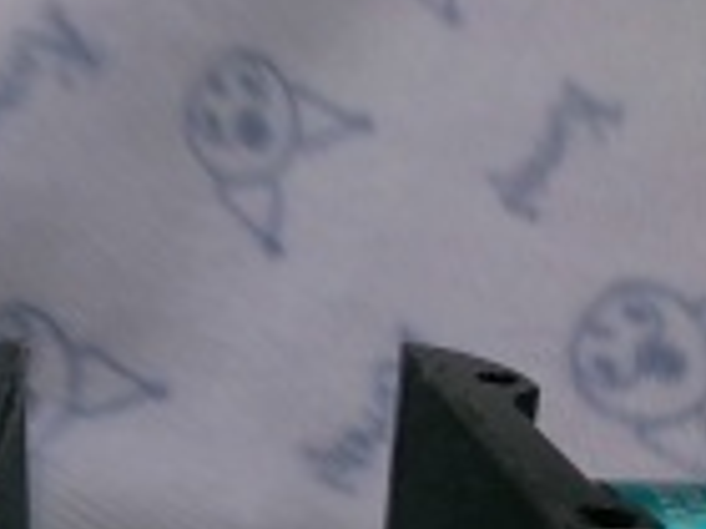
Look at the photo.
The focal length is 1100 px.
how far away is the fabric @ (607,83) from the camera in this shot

About 175 mm from the camera.

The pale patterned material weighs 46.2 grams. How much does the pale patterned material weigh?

46.2 grams

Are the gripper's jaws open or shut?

The jaws are open, with a wide gap between them.

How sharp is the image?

Blurry and low resolution

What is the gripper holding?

Nothing visible

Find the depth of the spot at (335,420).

The depth is 120 mm.

